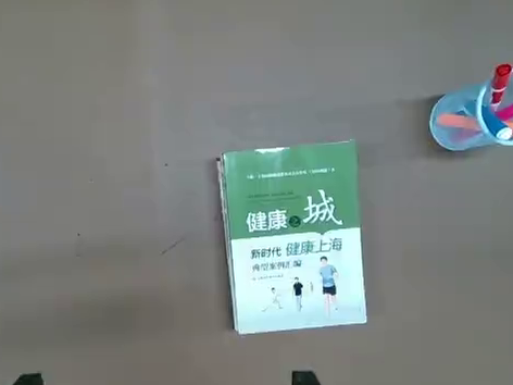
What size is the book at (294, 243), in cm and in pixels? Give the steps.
True span ≈ 23.7 cm
Endpoints: (286, 147), (302, 327)
Span in pixels = √((302 − 286)² + (327 − 147)²) = 181 px
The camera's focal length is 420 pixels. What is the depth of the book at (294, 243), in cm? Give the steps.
Distance from the camera = focal length × true span ÷ span in pixels = 420 × 23.7 ÷ 181 = 55.0 cm
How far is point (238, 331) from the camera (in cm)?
55.8
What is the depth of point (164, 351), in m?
0.597
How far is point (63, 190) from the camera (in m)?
0.578
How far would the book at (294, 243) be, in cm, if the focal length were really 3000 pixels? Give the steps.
Distance from the camera = focal length × true span ÷ span in pixels = 3000 × 23.7 ÷ 181 = 392.8 cm
